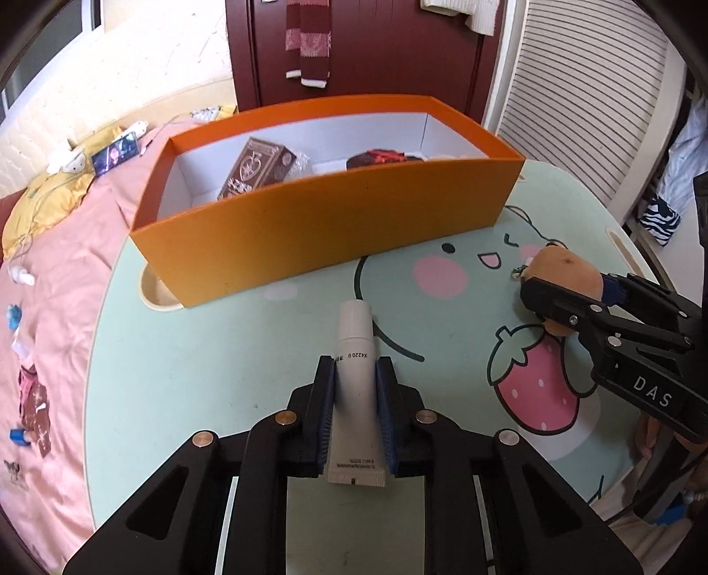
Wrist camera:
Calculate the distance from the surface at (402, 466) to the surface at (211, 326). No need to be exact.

~13 centimetres

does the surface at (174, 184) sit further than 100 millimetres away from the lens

Yes

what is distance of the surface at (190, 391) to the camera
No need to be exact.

~12 centimetres

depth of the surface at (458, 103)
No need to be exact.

~69 centimetres

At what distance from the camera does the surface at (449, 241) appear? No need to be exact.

~19 centimetres

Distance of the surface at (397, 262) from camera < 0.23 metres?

Yes

